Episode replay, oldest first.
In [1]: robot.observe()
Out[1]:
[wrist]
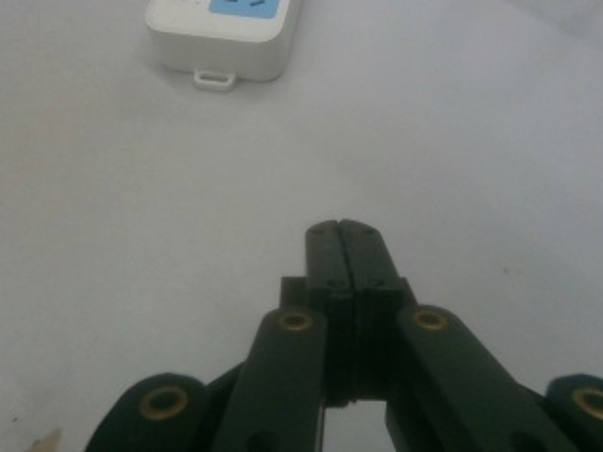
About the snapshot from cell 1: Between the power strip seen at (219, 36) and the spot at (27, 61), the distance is 11.9 centimeters.
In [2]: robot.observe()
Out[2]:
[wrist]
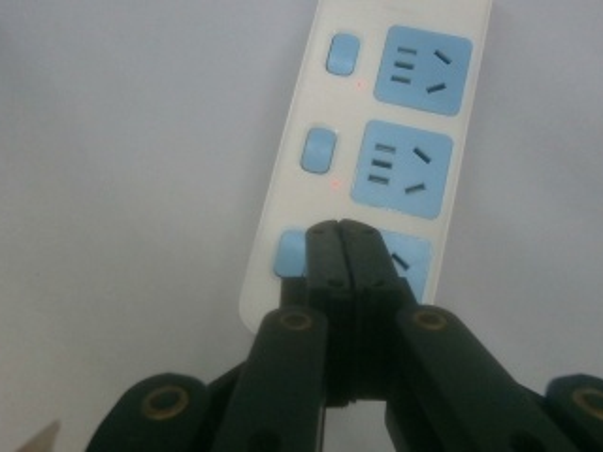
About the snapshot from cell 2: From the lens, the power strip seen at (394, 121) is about 16.3 centimeters away.
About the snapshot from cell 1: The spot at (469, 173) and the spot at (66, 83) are 21.9 centimeters apart.
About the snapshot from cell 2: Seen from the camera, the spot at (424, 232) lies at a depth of 15.5 centimeters.
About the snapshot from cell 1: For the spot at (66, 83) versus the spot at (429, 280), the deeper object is the spot at (66, 83).
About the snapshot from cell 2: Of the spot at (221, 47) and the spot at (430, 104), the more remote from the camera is the spot at (221, 47).
